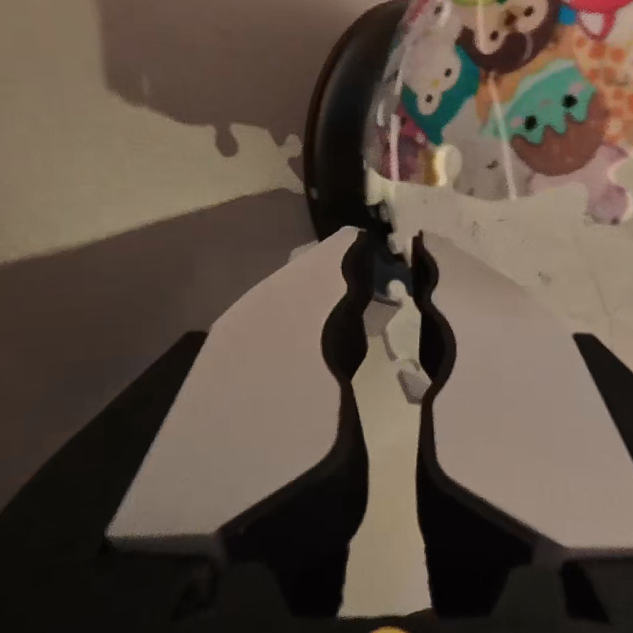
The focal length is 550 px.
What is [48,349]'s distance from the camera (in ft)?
0.383

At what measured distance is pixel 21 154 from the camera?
10.5 centimetres

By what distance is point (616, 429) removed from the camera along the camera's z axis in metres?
0.072

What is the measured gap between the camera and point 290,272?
0.110 metres

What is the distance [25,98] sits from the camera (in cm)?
10.4

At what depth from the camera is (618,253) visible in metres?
0.084

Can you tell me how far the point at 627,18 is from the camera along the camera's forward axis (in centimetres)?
6.5

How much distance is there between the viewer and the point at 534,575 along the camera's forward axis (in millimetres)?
58
